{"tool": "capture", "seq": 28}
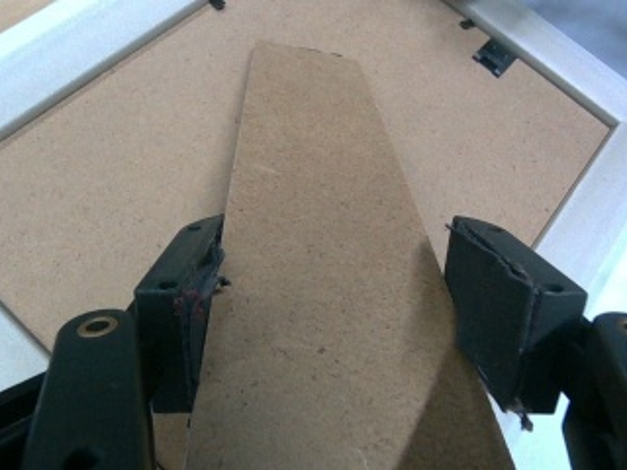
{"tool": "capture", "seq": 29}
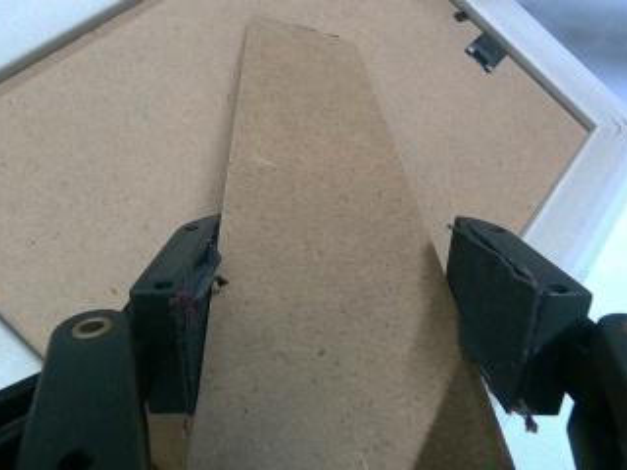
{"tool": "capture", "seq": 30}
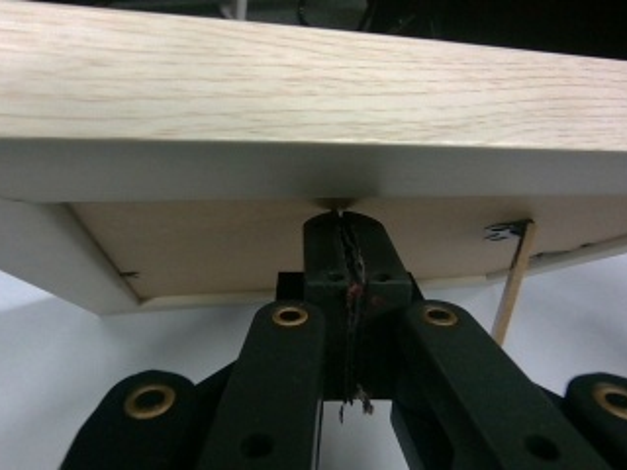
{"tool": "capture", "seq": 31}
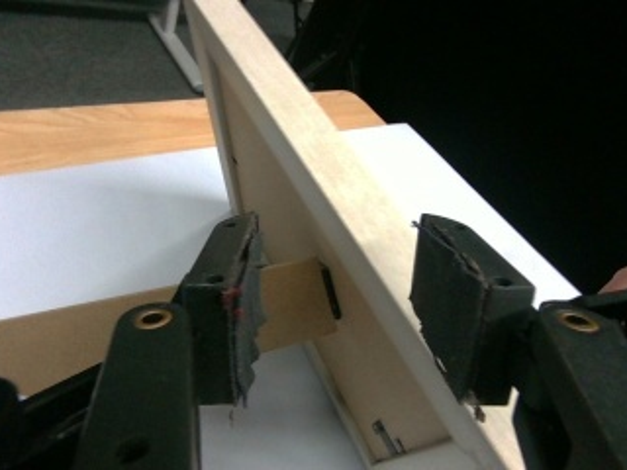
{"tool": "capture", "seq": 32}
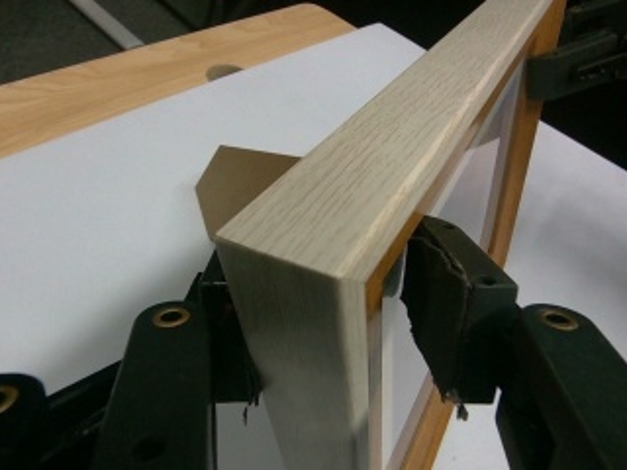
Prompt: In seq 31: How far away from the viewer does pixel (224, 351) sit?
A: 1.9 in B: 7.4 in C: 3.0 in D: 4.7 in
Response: C

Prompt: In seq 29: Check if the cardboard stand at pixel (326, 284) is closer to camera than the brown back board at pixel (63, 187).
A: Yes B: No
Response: A

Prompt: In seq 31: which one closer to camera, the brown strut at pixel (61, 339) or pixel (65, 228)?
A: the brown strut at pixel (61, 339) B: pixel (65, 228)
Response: A

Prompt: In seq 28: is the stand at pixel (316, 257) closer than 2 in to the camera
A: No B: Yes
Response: A

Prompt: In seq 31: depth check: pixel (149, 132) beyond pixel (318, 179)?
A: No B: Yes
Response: B

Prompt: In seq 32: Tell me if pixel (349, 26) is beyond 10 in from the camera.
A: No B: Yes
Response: B

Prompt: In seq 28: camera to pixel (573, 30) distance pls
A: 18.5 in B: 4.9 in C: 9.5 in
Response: C

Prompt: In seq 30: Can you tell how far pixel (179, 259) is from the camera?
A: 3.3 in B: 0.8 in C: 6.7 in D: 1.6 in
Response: C

